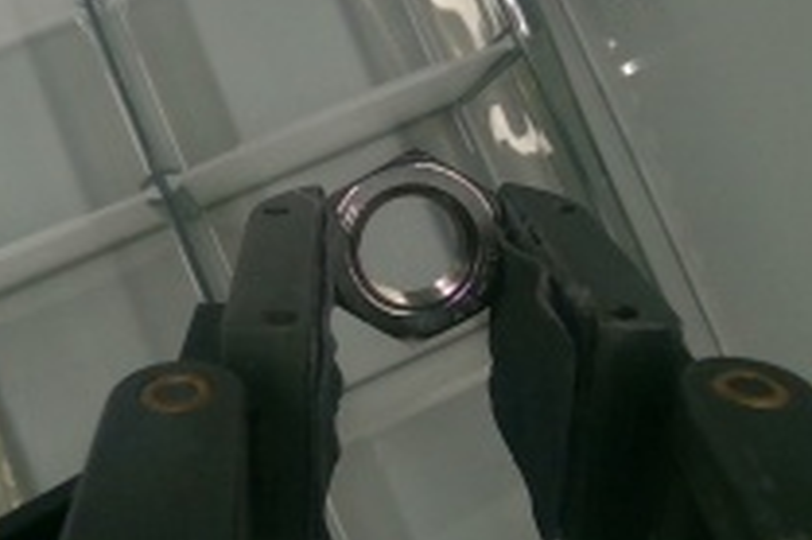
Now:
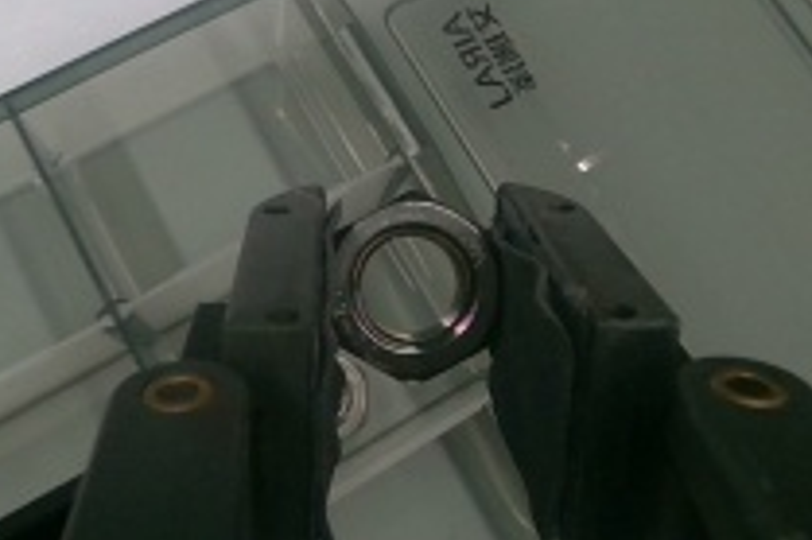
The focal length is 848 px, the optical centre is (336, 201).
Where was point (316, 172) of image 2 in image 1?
[396, 46]
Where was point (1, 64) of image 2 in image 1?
out of view
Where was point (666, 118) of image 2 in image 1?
[803, 31]
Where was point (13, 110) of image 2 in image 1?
out of view
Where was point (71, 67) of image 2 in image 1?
out of view
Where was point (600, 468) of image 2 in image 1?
on the gripper
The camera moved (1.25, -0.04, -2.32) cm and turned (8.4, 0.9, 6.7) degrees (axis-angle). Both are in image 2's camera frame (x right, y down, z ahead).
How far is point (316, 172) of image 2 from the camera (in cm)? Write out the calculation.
Match in image 1: (396, 46)
Lens distortion: small
Without the rotation = (396, 46) rotated by (-8.4, -0.9, -6.7) degrees = (371, 167)
Disparity in x = 371 - 316 = 55 px
Pixels from centre = 371 - 336 = 35 px
Depth = (focal length * move right - pixels from centre * move ahead) / disparity = (848 * 1.25 - 35 * (-2.32)) / 55 = (1060 - (-81.2)) / 55 = 1141.2 / 55 = 20.7 cm
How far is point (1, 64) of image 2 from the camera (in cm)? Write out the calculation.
Match in image 1: out of view, so can't triangulate
Depth by eye ≈ 21.0 cm
